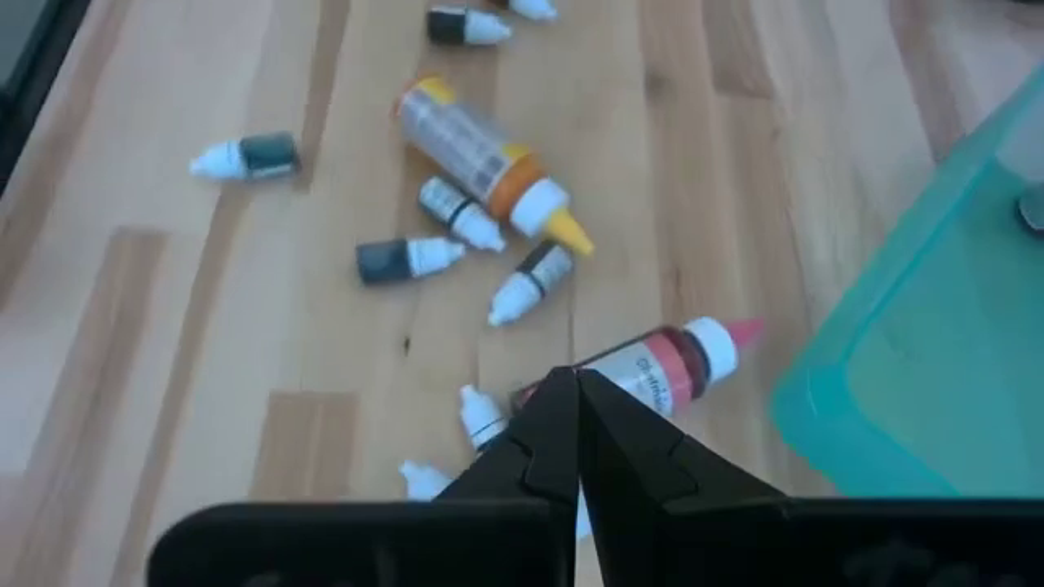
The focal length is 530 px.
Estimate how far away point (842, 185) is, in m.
0.301
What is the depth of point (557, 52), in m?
0.316
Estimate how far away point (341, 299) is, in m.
0.247
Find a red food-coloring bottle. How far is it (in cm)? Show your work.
Pixel: (672, 361)
Endpoints: (660, 327), (694, 399)
Span in pixels = √((694 - 660)² + (399 - 327)²) = 80 px
Real span ≈ 3.3 cm
Depth = focal length × real span / span in pixels = 530 × 3.3 / 80 = 21.9 cm
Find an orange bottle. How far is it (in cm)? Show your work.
Pixel: (491, 163)
Endpoints: (408, 88), (588, 254)
Span in pixels = √((588 - 408)² + (254 - 88)²) = 245 px
Real span ≈ 11.8 cm
Depth = focal length × real span / span in pixels = 530 × 11.8 / 245 = 25.5 cm
